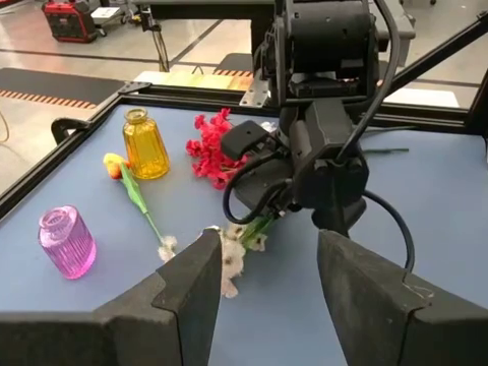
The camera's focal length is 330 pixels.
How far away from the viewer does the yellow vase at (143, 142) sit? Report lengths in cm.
51.4 centimetres

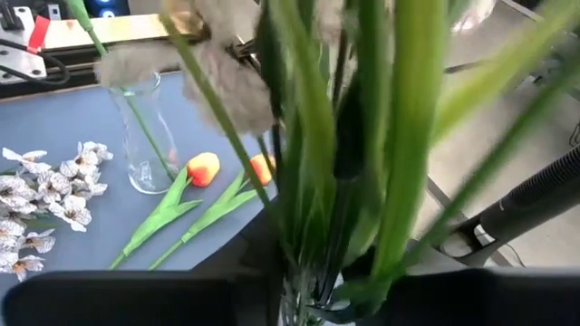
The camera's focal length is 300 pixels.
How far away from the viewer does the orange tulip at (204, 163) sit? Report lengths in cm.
34.5 centimetres

